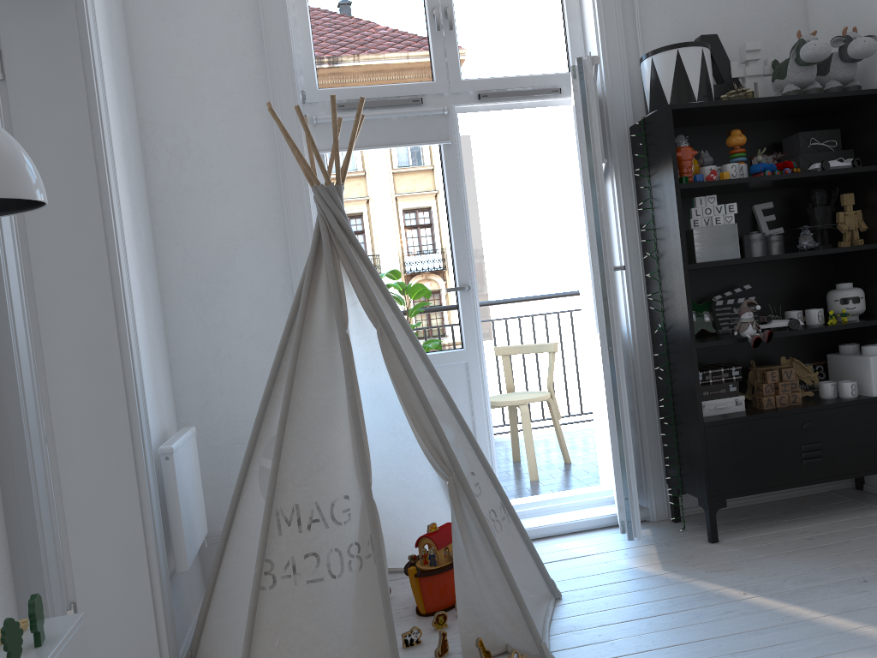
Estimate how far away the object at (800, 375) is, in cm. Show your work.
Endpoints: (746, 381), (818, 378)
Actual size ≈ 30.2 cm
Size in the image = √((818 − 746)² + (381 − 378)²) = 72 px
Focal length ≈ 760 px
Distance = focal length × actual size ÷ size in the image = 760 × 30.2 ÷ 72 = 318.8 cm
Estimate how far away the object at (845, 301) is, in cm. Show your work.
Endpoints: (826, 301), (865, 301)
Actual size ≈ 16.1 cm
Size in the image = 865 − 826 = 39 px
Distance = focal length × actual size ÷ size in the image = 760 × 16.1 ÷ 39 = 313.7 cm
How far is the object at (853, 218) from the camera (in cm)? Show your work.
Endpoints: (849, 193), (853, 246)
Actual size ≈ 22.0 cm
Size in the image = √((853 − 849)² + (246 − 193)²) = 53 px
Distance = focal length × actual size ÷ size in the image = 760 × 22.0 ÷ 53 = 315.5 cm
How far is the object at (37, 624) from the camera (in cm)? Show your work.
Endpoints: (33, 594), (39, 647)
Actual size ≈ 7.3 cm
Size in the image = √((39 − 33)² + (647 − 594)²) = 53 px
Distance = focal length × actual size ÷ size in the image = 760 × 7.3 ÷ 53 = 104.7 cm
